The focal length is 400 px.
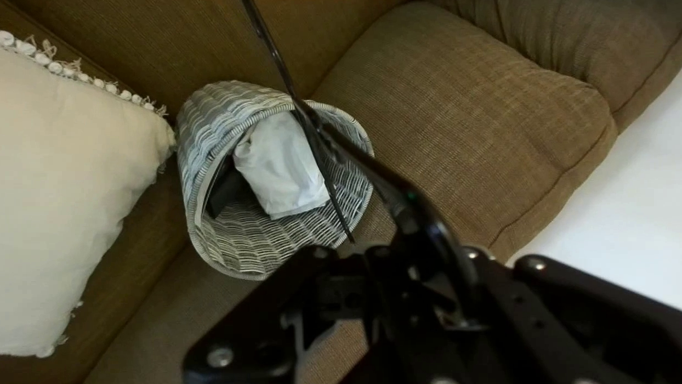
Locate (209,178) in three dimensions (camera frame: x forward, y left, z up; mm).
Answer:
(494, 161, 17)

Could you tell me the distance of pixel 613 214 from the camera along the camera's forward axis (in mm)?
767

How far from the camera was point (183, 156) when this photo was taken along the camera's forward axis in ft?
1.841

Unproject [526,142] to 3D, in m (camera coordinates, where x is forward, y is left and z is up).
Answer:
(0.651, -0.300, 0.079)

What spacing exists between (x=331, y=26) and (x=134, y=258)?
570 millimetres

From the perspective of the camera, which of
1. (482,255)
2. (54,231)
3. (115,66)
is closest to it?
(482,255)

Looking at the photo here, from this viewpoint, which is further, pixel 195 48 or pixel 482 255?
pixel 195 48

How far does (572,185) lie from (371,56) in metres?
0.433

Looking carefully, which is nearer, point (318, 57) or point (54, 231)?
point (54, 231)

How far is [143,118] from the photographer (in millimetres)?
589

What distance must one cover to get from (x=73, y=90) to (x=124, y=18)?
0.474 ft

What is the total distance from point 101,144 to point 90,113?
0.133 feet

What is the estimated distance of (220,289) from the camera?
70.7cm

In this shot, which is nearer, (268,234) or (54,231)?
(54,231)

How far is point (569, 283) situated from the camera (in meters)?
0.111

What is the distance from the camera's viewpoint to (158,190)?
70.5cm

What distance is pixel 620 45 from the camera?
0.684 metres

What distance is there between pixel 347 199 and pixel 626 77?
0.527 meters

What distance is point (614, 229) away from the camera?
0.758 meters

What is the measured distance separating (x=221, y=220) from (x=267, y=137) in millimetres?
169

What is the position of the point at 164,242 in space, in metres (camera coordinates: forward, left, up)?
(0.756, 0.332, -0.095)

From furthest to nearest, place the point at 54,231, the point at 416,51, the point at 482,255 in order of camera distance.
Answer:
1. the point at 416,51
2. the point at 54,231
3. the point at 482,255

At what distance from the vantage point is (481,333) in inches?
3.75
